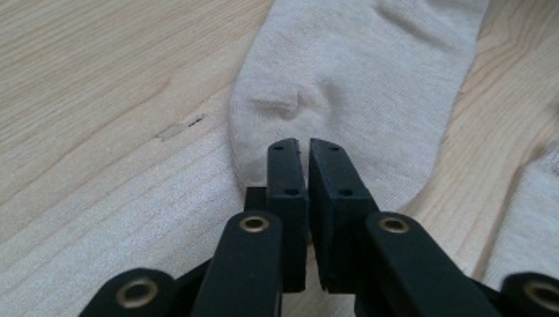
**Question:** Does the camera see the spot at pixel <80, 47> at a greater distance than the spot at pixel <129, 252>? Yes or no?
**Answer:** yes

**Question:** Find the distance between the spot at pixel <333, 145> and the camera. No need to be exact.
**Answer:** 9 cm

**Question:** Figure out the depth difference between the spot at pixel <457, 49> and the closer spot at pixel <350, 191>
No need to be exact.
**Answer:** 8 cm

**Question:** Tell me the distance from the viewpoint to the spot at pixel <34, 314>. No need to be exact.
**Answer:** 9 cm

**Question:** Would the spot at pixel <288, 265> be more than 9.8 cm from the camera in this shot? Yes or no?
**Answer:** no

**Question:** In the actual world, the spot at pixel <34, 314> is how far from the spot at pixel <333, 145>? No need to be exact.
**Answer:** 9 cm

